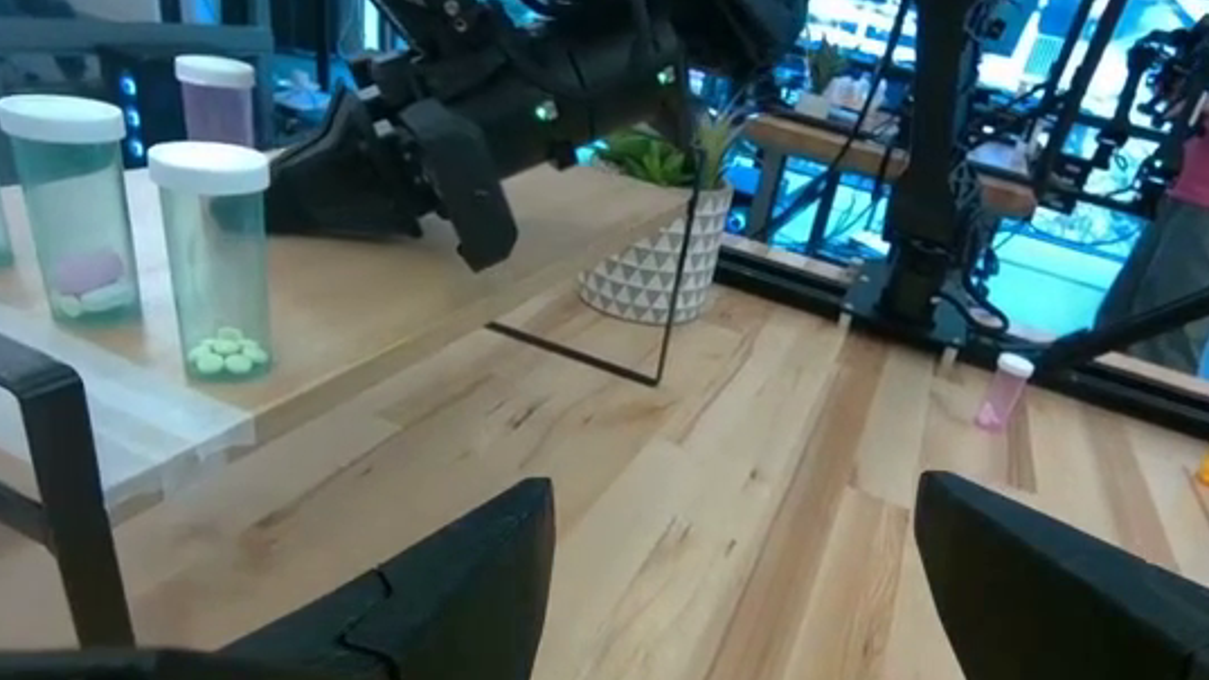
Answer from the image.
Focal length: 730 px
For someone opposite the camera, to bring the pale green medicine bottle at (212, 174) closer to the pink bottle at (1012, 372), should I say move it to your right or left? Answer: Left.
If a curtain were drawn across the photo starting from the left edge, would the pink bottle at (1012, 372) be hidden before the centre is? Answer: No.
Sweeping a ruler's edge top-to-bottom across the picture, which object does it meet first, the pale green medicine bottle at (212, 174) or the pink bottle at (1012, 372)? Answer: The pale green medicine bottle.
